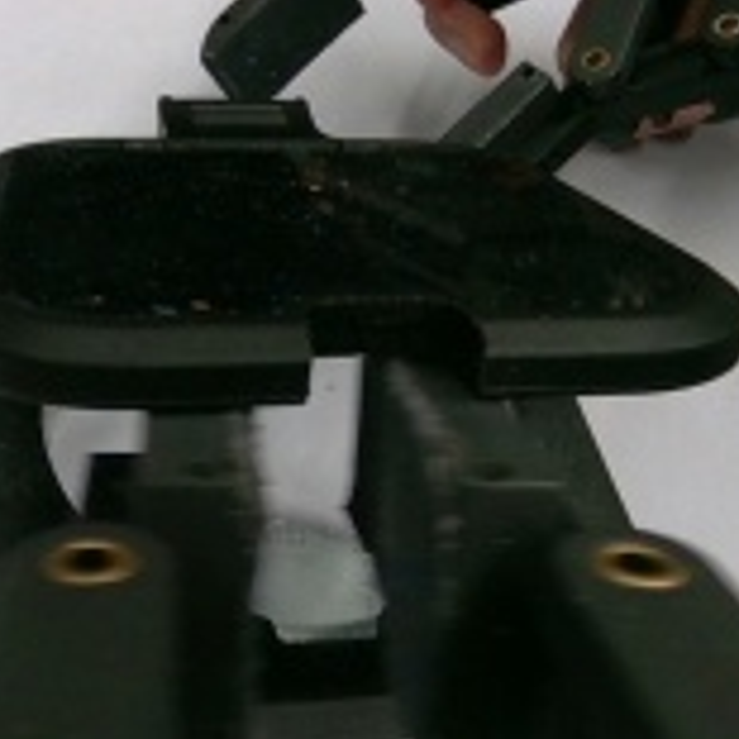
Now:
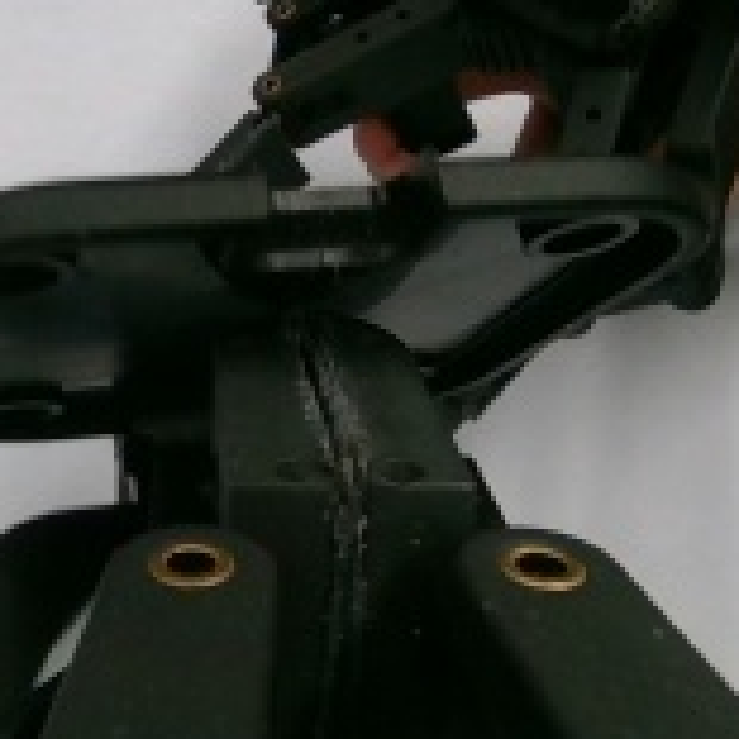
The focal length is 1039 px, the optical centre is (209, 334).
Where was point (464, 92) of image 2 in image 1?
out of view
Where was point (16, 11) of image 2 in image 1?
out of view
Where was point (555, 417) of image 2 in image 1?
hidden
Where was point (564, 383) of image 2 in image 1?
hidden
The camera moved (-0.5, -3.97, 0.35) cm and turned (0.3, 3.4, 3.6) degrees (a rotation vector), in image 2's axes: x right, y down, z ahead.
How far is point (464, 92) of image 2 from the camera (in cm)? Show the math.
In image 1: out of view, so can't triangulate
Depth by eye ≈ 24.4 cm
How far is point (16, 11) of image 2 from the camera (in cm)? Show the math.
In image 1: out of view, so can't triangulate
Depth by eye ≈ 38.3 cm
